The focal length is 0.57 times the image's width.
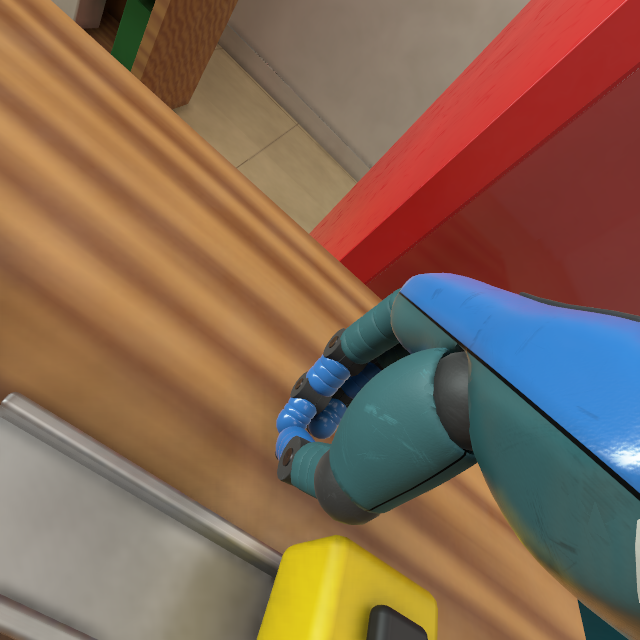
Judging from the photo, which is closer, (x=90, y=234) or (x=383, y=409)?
(x=383, y=409)

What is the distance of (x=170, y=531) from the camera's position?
136mm

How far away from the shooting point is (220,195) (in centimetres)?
27.5

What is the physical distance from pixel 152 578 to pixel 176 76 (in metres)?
1.763

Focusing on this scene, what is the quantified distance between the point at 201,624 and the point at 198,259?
0.576 ft

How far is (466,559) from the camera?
0.245 metres

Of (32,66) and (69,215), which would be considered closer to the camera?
(69,215)

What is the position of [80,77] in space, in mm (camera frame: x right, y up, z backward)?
(-154, 156, -245)

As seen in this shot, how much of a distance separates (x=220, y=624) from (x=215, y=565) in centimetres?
1.8

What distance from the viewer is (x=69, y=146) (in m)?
0.212

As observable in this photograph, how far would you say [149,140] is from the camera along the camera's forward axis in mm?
256

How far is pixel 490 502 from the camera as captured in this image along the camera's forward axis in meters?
0.294

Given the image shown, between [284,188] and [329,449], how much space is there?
193.4 centimetres

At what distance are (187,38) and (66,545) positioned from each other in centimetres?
166.8

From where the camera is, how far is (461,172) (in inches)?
17.74

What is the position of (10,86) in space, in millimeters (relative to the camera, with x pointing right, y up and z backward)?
(-168, 127, -207)

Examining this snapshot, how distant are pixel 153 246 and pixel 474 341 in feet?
0.618

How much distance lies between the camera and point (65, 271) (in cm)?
17.4

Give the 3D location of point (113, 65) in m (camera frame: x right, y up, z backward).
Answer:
(-0.148, 0.183, -0.273)

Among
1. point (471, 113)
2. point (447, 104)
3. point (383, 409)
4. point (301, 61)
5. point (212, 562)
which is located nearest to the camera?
point (383, 409)

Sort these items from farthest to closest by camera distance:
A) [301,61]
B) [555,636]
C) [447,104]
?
[301,61], [447,104], [555,636]

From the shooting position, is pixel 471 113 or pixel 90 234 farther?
pixel 471 113

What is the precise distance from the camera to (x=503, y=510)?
2.67 inches
